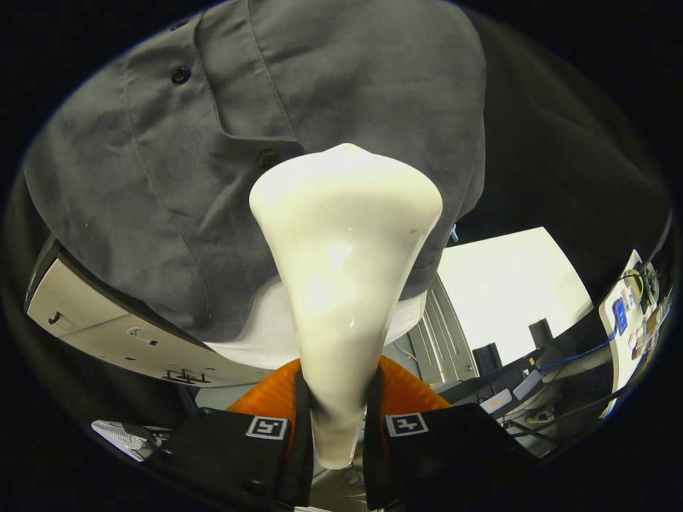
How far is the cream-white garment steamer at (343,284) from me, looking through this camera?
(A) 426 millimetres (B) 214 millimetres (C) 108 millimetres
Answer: C
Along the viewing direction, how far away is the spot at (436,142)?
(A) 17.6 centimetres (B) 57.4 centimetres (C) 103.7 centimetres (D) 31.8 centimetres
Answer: A
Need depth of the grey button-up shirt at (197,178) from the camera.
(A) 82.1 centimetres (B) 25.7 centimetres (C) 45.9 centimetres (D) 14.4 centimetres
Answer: D
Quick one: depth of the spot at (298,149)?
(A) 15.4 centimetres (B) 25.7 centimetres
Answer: A
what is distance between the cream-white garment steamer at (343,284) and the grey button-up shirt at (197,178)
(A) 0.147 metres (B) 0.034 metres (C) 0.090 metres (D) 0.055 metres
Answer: A
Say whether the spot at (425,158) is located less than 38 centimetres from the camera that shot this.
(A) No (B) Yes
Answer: B
